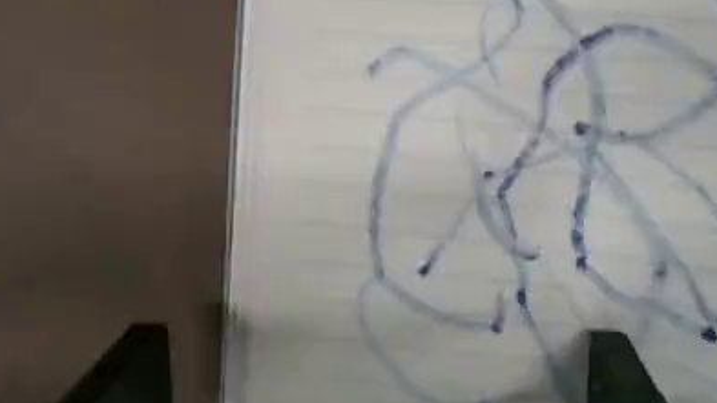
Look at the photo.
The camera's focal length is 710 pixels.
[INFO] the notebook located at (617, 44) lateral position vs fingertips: 1.8 in right
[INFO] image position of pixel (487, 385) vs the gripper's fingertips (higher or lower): lower
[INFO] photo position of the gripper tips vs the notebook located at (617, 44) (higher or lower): lower
